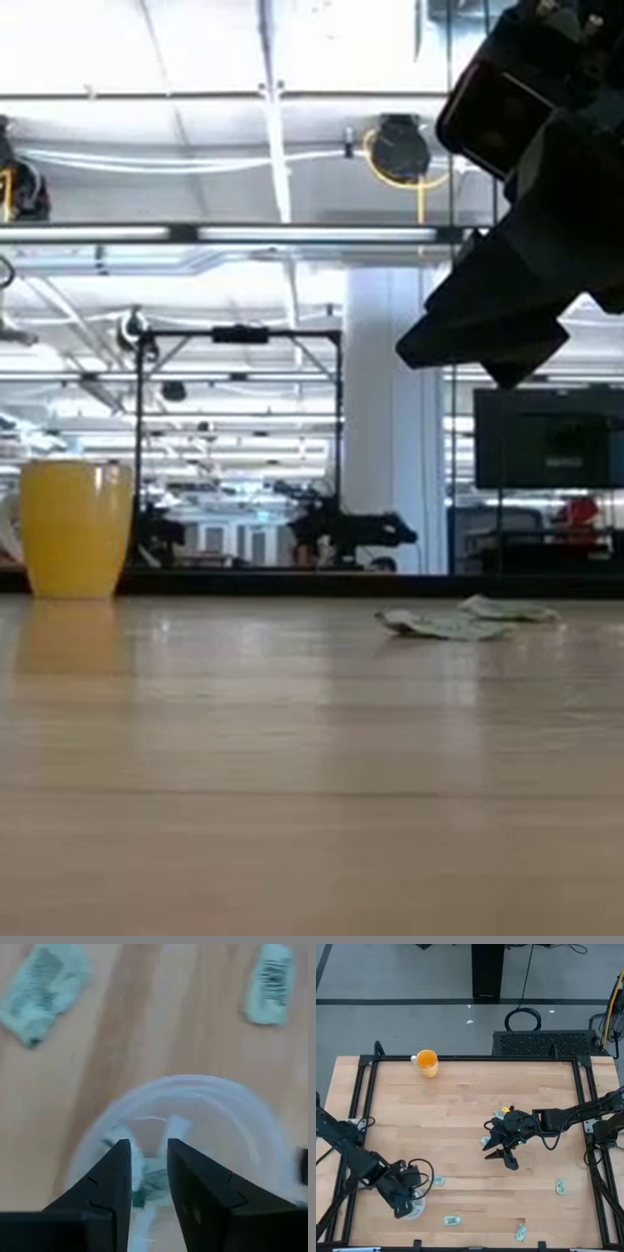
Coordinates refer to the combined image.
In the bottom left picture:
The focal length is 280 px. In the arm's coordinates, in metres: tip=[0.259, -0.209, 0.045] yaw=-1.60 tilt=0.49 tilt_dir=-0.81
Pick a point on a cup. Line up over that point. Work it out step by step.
Cup: at (222, 1096)
Spot straight below the gripper: (111, 1133)
Error right in the picture ≈ 0.068 m
Error up in the picture ≈ 0.020 m
Picture right, in the arm's axes = (cos(yaw), sin(yaw)) = (cos(-1.60), sin(-1.60)) = (-0.029, -1.000)
Picture up, in the arm's axes = (-sin(yaw), cos(yaw)) = (1.000, -0.029)
Move = error right × picture right + error up × picture up = 0.068 × (-0.029, -1.000) + 0.020 × (1.000, -0.029) = (0.018, -0.069) m
New position = tip + move = (0.259, -0.209) + (0.018, -0.069) = (0.277, -0.278) m
Distance to move = √(0.018² + (-0.069)²) = 0.071 m
Already lined up (within 0.02 m)? 0.071 ≥ 0.02, so no
